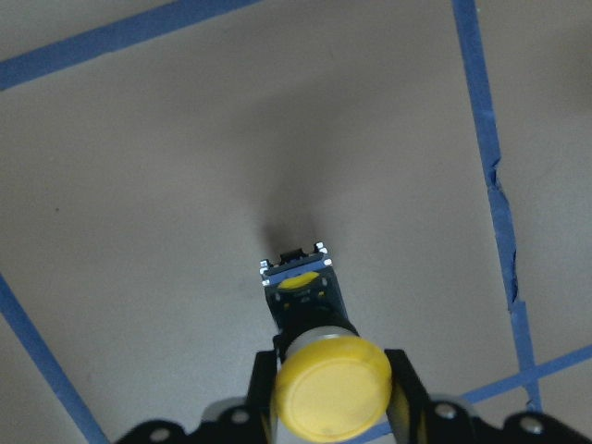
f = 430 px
Relative to pixel x=62, y=119, how far back does pixel x=154, y=338 sit? No need to be exact. The distance from the camera to pixel x=154, y=338 exceeds that to pixel x=62, y=119 by 0.04 m.
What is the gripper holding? An object with a round yellow top
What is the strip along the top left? Blue tape
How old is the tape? The photo can't show how old the tape is.
